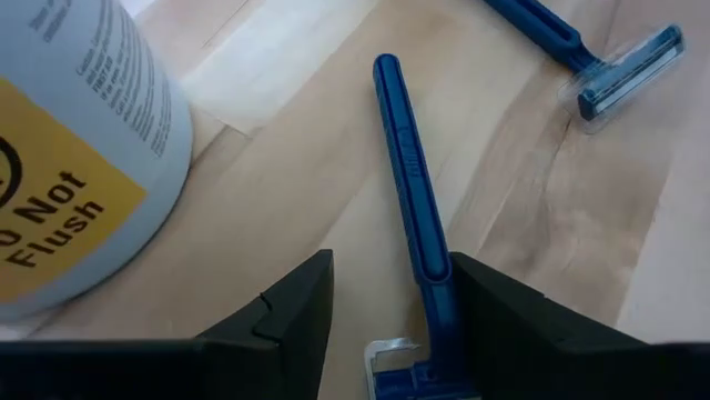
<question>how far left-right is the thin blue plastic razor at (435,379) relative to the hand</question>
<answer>1.0 centimetres to the right</answer>
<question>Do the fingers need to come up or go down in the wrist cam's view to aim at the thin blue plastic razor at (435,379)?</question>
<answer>Down</answer>
